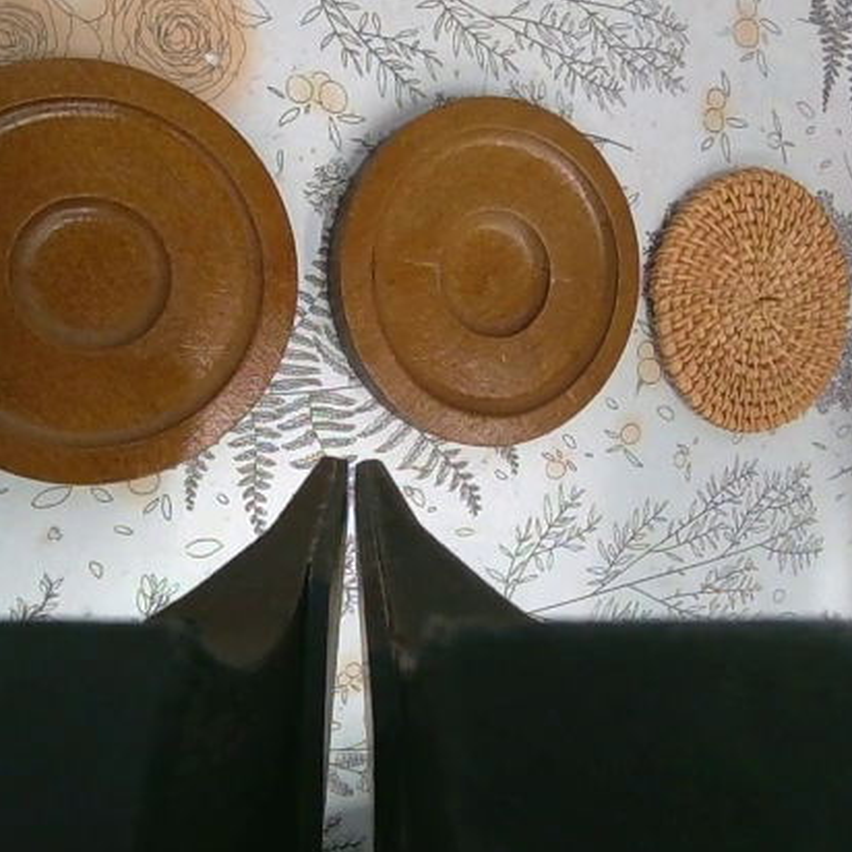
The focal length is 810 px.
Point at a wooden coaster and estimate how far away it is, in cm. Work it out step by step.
Location: (79, 267)
Opposite edges: (75, 61), (75, 482)
Apparent size = 482 − 61 = 421 px
Physical size ≈ 10.7 cm
Distance = focal length × physical size ÷ apparent size = 810 × 10.7 ÷ 421 = 20.6 cm
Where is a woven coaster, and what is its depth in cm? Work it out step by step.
Location: (749, 274)
Opposite edges: (727, 176), (777, 427)
Apparent size = √((777 − 727)² + (427 − 176)²) = 256 px
Physical size ≈ 9.8 cm
Distance = focal length × physical size ÷ apparent size = 810 × 9.8 ÷ 256 = 31.0 cm
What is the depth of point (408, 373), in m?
0.244
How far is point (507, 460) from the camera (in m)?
0.272
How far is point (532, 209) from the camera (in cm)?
25.9
